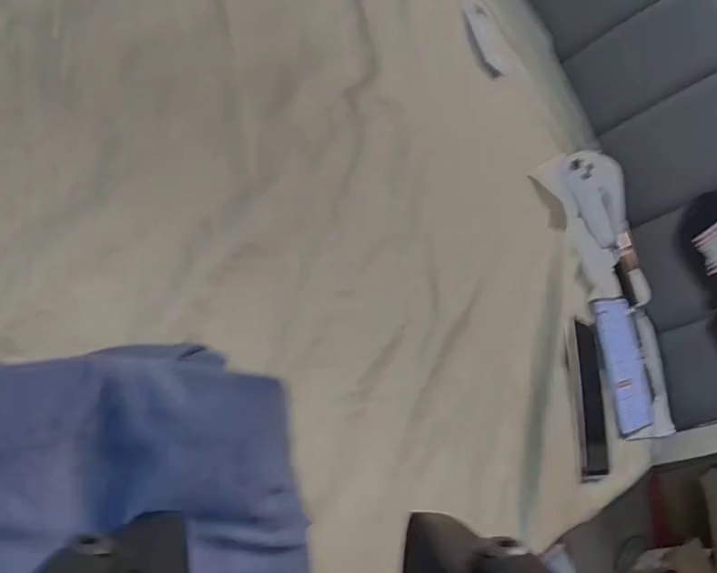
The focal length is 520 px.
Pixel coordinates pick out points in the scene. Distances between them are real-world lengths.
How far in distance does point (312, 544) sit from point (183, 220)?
175 millimetres

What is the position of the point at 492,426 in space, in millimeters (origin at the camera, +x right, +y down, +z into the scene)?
(100, 102, 366)

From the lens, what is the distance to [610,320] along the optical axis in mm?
583

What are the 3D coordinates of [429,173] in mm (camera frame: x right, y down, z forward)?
(60, -93, 419)

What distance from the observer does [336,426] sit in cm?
27.3

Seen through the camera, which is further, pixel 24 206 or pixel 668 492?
pixel 668 492

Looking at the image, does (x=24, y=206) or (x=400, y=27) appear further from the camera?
(x=400, y=27)

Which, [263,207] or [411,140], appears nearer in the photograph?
[263,207]

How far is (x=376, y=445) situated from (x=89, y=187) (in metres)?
0.206

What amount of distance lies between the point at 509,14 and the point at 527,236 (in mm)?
475

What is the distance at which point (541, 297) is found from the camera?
0.478m

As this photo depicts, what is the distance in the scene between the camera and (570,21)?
0.803 m

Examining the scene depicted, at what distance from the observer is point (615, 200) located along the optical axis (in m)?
0.674

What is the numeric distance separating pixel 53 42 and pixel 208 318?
6.82 inches

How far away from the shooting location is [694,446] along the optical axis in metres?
0.611

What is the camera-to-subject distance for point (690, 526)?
1.619 meters

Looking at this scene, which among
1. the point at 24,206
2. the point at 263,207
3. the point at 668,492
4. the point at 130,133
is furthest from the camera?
the point at 668,492

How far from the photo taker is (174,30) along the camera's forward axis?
0.936ft

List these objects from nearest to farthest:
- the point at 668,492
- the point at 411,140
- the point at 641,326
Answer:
the point at 411,140 → the point at 641,326 → the point at 668,492

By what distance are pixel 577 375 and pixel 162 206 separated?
413 mm

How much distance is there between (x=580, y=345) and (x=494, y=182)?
18.8 cm

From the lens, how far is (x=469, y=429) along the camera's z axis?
34.8cm

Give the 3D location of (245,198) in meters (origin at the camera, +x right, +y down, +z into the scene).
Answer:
(-0.063, -0.049, 0.282)
